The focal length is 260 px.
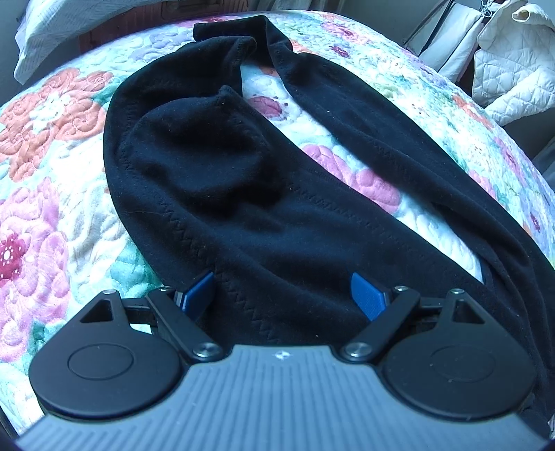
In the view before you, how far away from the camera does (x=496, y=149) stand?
0.44m

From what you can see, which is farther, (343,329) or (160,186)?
(160,186)

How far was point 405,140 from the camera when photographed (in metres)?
0.30

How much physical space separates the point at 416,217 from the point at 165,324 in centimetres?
24.6

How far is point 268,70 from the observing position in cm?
31.1

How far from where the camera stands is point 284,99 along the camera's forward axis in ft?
0.92

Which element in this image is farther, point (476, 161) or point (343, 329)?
point (476, 161)

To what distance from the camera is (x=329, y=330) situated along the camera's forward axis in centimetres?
14.3

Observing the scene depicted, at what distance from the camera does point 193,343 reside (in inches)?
2.49

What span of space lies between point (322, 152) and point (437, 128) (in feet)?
0.93

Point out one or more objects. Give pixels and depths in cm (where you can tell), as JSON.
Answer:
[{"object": "black garment", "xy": [278, 207], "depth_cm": 19.8}, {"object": "floral quilt", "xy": [52, 207]}]

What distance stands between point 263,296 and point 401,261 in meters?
0.11

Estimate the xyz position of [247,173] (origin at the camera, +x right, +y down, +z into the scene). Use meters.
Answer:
(-0.023, -0.030, 0.186)

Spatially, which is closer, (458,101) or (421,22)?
(458,101)

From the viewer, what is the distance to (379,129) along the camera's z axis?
0.29 m

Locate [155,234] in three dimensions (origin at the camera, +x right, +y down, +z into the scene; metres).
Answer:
(-0.081, 0.012, 0.154)

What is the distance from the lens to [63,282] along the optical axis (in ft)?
0.42

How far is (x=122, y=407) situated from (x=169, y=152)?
7.44 inches
